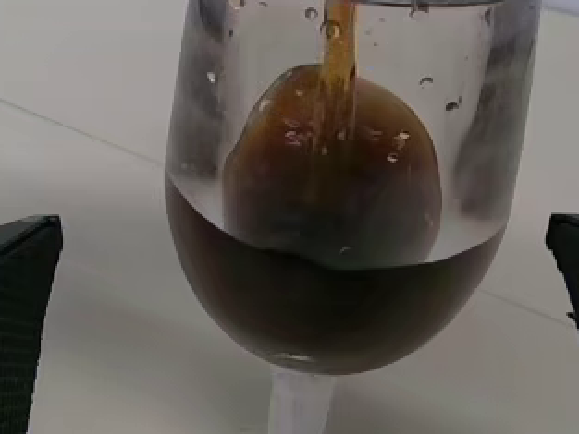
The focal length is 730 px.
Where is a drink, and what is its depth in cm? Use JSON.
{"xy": [322, 281], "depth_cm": 13.5}
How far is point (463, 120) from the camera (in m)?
0.131
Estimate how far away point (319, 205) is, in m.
0.131
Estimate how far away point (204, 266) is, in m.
0.148
